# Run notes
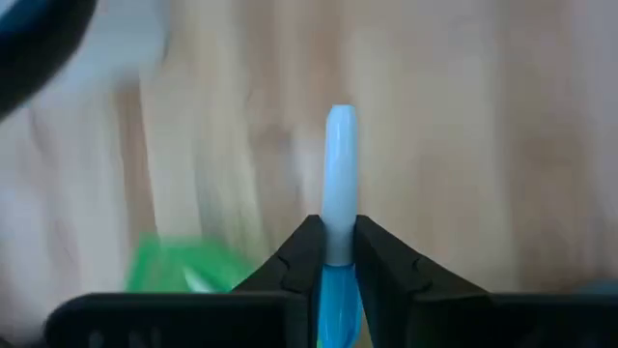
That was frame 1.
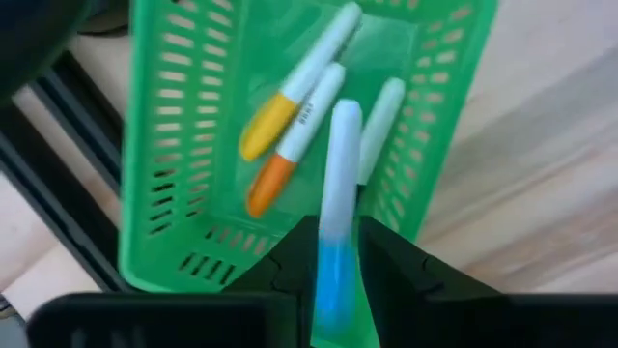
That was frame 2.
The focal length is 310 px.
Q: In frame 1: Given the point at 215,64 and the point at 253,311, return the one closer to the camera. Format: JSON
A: {"estimate": "point at 253,311"}
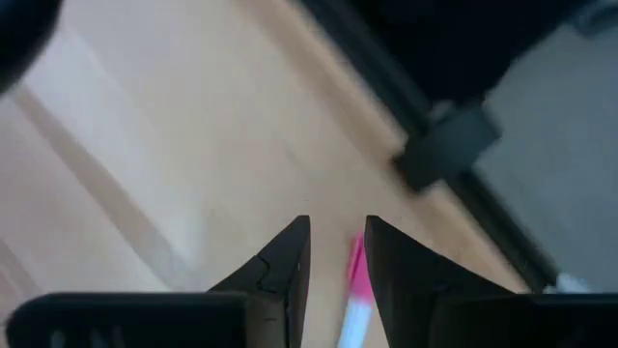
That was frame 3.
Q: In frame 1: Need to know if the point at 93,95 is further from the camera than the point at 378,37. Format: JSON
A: {"estimate": true}
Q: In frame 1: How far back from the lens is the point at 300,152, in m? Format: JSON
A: {"estimate_m": 0.233}
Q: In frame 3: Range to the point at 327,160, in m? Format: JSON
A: {"estimate_m": 0.168}
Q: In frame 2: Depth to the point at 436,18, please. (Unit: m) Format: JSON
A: {"estimate_m": 0.133}
